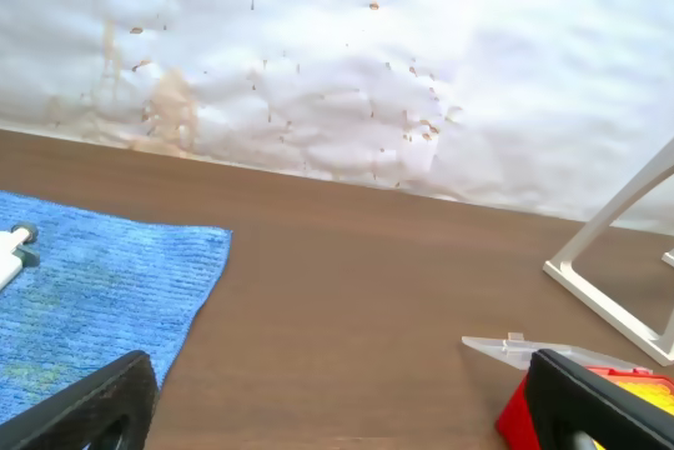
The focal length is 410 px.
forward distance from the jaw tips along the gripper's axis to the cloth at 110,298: 178 mm
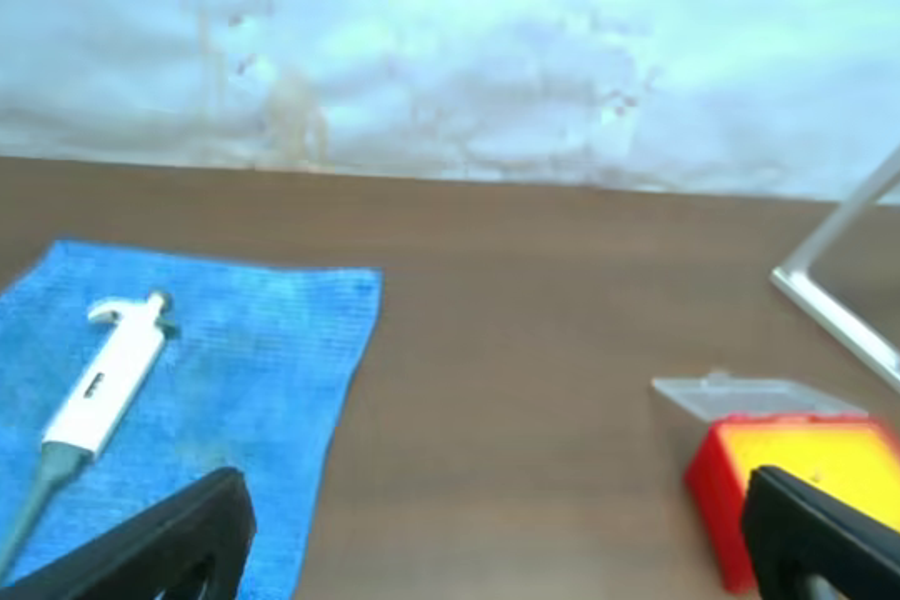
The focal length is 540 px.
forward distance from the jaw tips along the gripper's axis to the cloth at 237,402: 219 mm
